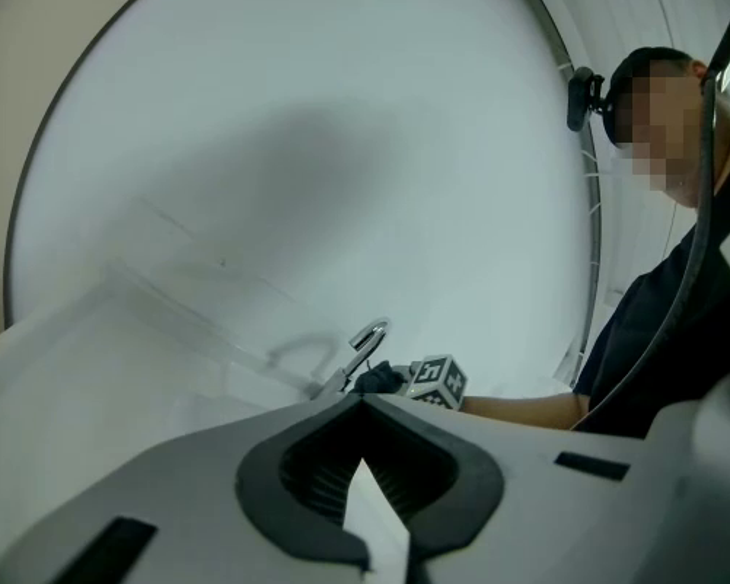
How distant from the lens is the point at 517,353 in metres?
1.10

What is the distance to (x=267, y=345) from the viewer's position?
44.4cm

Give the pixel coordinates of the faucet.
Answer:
(363, 350)

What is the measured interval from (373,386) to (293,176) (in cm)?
42.5

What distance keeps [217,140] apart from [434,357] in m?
0.54

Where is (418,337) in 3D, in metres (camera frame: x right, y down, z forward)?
(0.162, 0.136, 0.644)

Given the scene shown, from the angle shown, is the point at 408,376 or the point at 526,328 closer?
the point at 408,376

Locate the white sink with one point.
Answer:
(70,353)

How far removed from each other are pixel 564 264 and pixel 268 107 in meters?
1.72

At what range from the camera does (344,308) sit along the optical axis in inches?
19.81

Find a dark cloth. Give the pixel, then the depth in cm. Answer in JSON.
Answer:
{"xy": [378, 379], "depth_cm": 41.2}

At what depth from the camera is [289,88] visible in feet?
0.99

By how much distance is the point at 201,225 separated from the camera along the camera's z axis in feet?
1.05

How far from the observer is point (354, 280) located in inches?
19.41

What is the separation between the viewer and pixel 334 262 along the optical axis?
45.9 centimetres

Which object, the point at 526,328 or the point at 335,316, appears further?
the point at 526,328

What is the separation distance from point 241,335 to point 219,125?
39.7cm

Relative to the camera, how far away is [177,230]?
30.1 centimetres

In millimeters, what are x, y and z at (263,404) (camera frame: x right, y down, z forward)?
(-199, 222, 383)

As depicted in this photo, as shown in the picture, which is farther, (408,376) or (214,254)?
(408,376)
